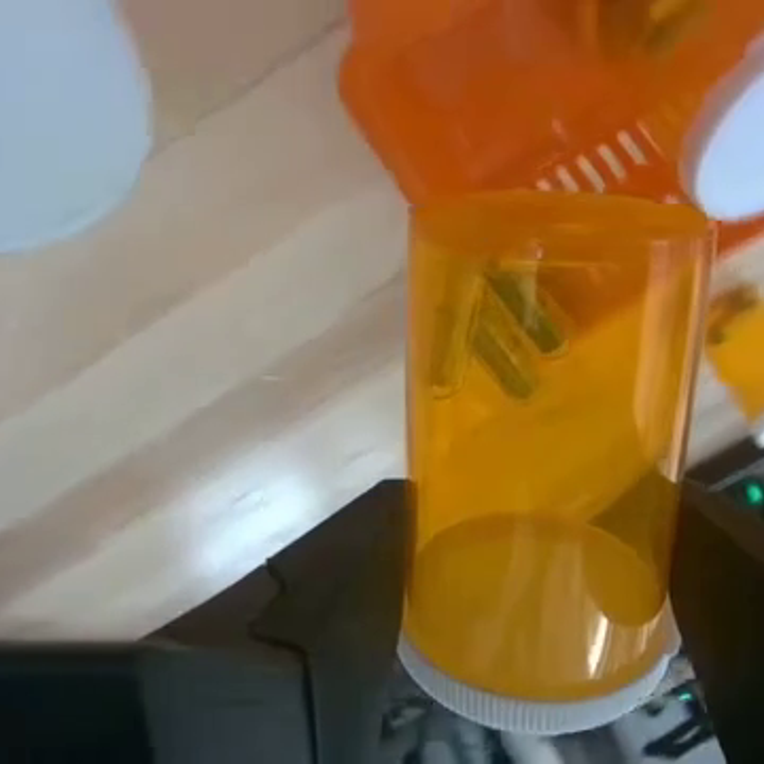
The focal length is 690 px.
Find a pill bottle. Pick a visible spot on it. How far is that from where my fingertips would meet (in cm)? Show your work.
Where the fingertips would meet: pixel (536, 502), depth ≈ 10.9 cm
Pill bottle: pixel (557, 444), depth ≈ 8.2 cm
Ahead = object depth − fingertip depth = 8.2 − 10.9 = -2.7 cm
Right of the fingertips ≈ 0.0 cm
Down from the fingertips ≈ -1.1 cm
Total distance = √(ahead² + right² + down²) = √((-2.7)² + 0.0² + (-1.1)²) = 2.9 cm
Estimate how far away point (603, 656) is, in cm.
8.8
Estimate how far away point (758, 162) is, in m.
0.143
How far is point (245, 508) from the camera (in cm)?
31.6
